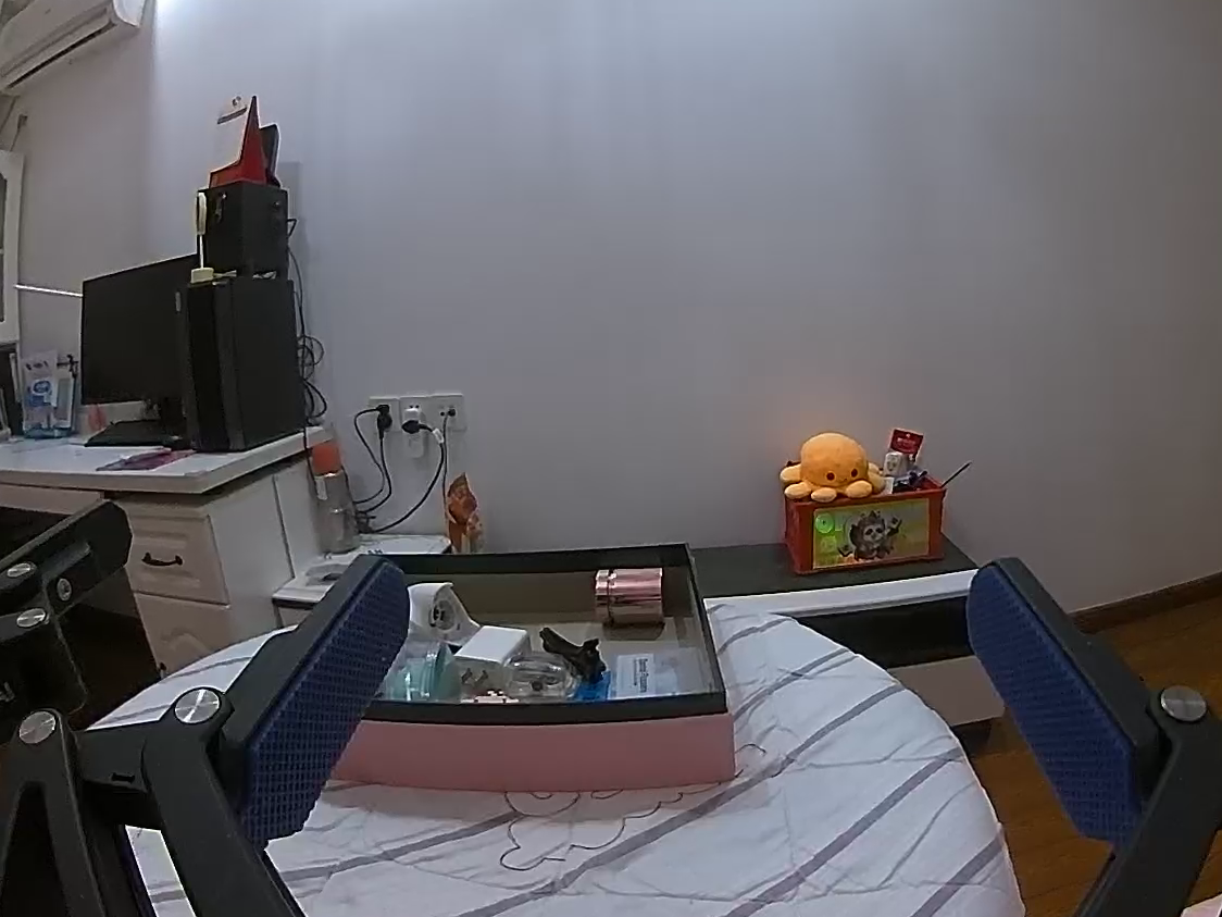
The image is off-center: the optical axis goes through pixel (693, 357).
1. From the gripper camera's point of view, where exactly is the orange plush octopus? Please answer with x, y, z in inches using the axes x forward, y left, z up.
(52.1, -11.8, -7.2)
